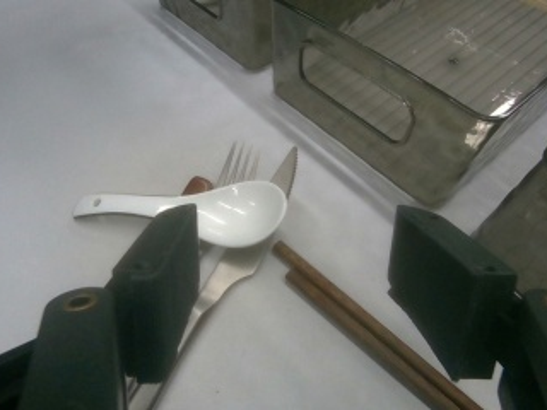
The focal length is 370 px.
Operator: Can you tell if the fork at pixel x=238, y=161 is closer to the camera than the white soup spoon at pixel x=216, y=210? (Y/N)
Robot: N
Operator: What's the camera depth reading for the knife at pixel x=288, y=169? A rough figure will do.
Robot: 0.25 m
Operator: Which is nearer to us in this shot, the spot at pixel x=67, y=270 or the spot at pixel x=358, y=151?
Robot: the spot at pixel x=67, y=270
Operator: Tell me the distance between the camera and the spot at pixel x=125, y=301. A rough figure will do.
Robot: 0.07 m
Operator: Along the viewing direction, how far away is the spot at pixel x=166, y=175? A rough figure will do.
Robot: 0.25 m
Operator: Tell which is farther away: the spot at pixel x=117, y=127 or the spot at pixel x=163, y=226.
Robot: the spot at pixel x=117, y=127
Operator: distance from camera to the spot at pixel x=117, y=146? A rough figure will do.
Robot: 0.26 m
Operator: Let me check the distance from the fork at pixel x=238, y=161 to the white soup spoon at pixel x=216, y=210. A rough figure will do.
Robot: 0.05 m
